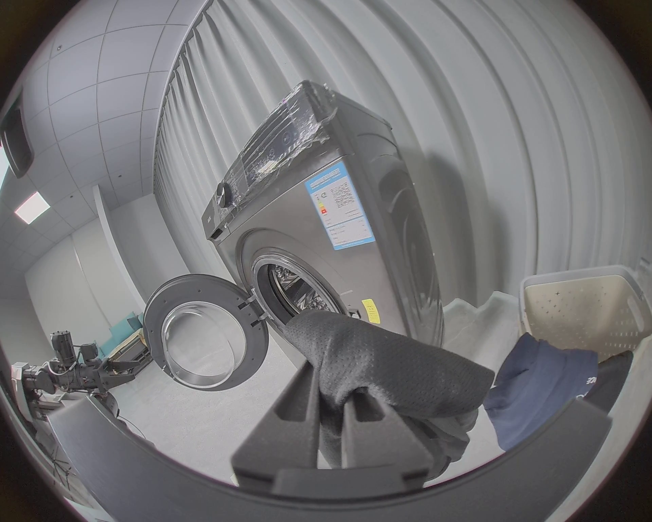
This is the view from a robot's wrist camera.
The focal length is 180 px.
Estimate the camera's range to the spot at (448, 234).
About 0.634 m

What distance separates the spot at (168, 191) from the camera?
About 2.139 m

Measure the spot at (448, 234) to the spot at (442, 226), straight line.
About 0.046 m

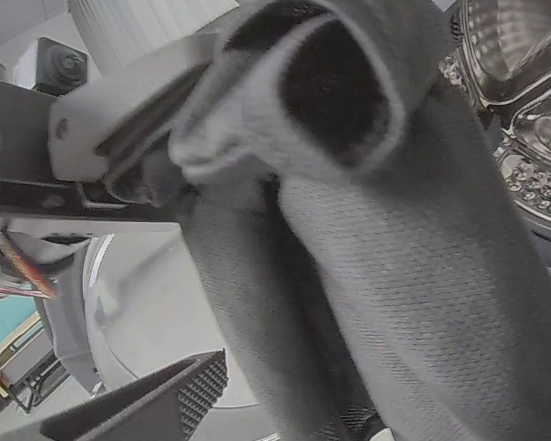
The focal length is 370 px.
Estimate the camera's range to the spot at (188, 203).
About 0.124 m

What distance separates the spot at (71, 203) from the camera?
About 0.136 m

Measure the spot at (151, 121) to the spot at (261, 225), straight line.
About 0.046 m

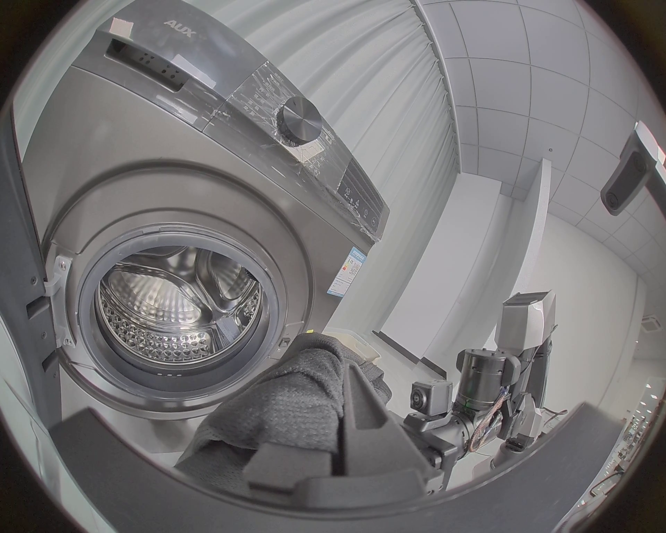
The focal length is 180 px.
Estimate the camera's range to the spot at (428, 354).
About 2.114 m

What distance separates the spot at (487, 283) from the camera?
About 1.933 m

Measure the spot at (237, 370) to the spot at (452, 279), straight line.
About 2.505 m

